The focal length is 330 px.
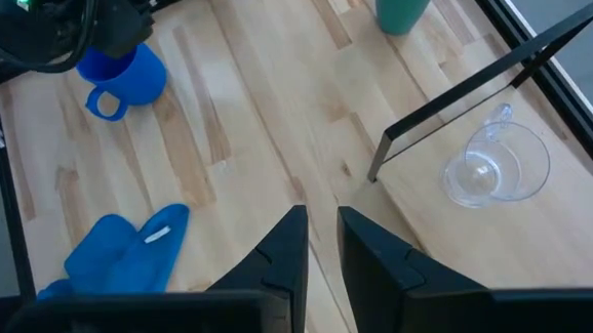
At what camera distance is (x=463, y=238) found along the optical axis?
36.2 cm

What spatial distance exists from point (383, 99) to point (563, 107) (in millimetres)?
222

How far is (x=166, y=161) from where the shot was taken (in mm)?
473

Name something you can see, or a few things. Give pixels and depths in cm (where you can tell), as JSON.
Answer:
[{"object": "dark green cup", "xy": [404, 2], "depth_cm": 39.6}, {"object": "crumpled blue cloth", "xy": [125, 251], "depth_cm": 43.4}, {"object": "pale shelf board", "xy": [464, 246], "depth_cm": 36.0}, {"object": "clear cup", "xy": [495, 166]}, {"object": "blue mug", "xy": [125, 77], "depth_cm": 41.7}]

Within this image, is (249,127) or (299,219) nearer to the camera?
(299,219)

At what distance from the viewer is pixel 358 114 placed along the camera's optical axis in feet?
1.497

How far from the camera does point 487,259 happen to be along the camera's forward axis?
353mm

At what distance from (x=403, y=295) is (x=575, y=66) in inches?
67.04

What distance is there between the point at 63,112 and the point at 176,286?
32.6 cm

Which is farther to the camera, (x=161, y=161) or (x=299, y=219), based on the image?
(x=161, y=161)

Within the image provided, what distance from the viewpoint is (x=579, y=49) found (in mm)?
1317

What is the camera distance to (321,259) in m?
0.418

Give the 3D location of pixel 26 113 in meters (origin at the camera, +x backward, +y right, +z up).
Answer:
(-0.520, -0.424, 0.084)

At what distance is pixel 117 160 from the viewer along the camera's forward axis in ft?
1.583

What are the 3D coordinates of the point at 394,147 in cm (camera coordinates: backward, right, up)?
(-43.9, 12.9, 2.6)

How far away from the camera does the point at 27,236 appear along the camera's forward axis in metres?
0.471

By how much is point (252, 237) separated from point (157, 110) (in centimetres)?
23.8

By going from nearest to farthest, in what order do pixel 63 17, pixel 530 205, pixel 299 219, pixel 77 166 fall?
pixel 299 219 < pixel 63 17 < pixel 530 205 < pixel 77 166
